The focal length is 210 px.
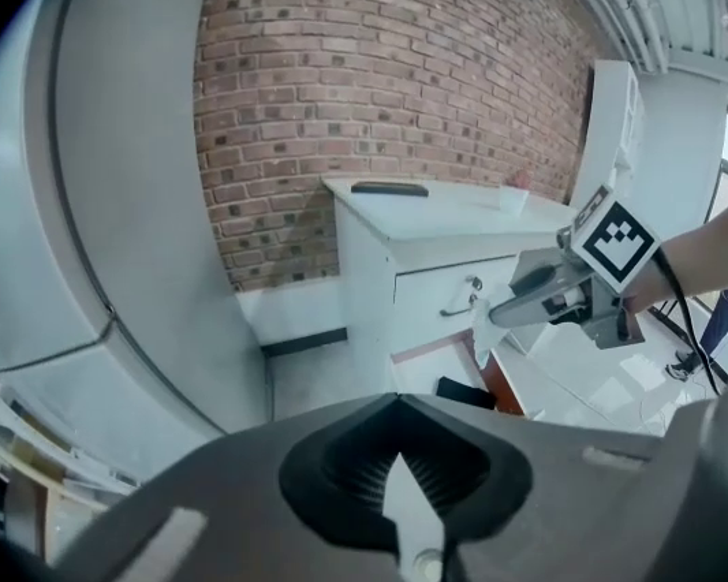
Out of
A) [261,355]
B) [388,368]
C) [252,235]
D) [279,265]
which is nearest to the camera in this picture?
[388,368]

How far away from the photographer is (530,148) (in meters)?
0.77

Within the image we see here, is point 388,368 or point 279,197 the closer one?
point 388,368

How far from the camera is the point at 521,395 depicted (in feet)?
2.21

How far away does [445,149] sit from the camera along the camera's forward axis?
703 mm

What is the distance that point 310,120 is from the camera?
546 millimetres

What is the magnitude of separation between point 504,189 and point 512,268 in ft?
0.59

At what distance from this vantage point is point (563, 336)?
0.86 metres

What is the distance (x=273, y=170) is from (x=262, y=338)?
0.70 m

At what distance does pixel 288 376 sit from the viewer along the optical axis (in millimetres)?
884

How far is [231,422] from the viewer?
42.9 centimetres

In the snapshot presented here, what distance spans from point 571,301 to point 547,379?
959 mm

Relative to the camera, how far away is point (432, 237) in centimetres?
22.6

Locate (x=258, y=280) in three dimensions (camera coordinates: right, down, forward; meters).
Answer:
(-0.425, -0.041, 0.800)

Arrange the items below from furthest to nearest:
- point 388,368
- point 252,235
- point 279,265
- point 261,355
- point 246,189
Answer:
point 261,355 > point 279,265 > point 252,235 > point 246,189 > point 388,368

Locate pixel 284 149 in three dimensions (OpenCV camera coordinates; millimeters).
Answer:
(-265, -450, 576)

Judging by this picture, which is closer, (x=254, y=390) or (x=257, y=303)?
(x=254, y=390)

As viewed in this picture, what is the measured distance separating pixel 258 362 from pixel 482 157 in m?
1.35

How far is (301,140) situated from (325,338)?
842 mm

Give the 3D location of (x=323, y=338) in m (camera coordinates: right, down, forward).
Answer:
(-0.205, 0.233, 1.008)

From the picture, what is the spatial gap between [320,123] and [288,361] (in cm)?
97.8

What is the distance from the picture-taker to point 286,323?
2.999 feet

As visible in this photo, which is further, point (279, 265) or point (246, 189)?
point (279, 265)
